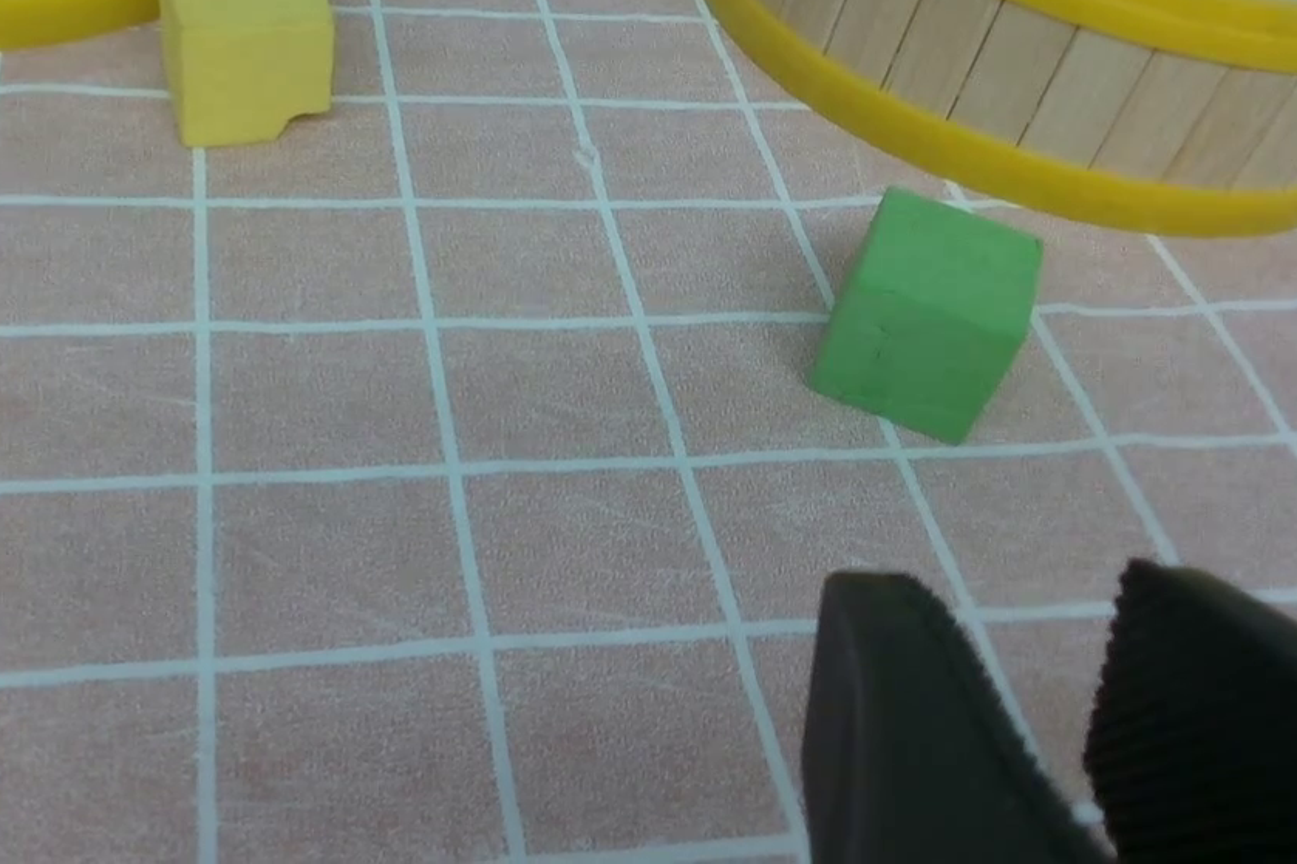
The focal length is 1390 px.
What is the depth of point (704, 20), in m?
0.430
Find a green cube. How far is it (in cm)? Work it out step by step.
Pixel: (932, 316)
Endpoints: (892, 421), (970, 213)
Apparent size = √((970 - 892)² + (421 - 213)²) = 222 px
Real size ≈ 5.1 cm
Distance from the camera = focal length · real size / apparent size = 1390 · 5.1 / 222 = 31.9 cm
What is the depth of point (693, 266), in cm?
35.4
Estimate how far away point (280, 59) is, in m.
0.340
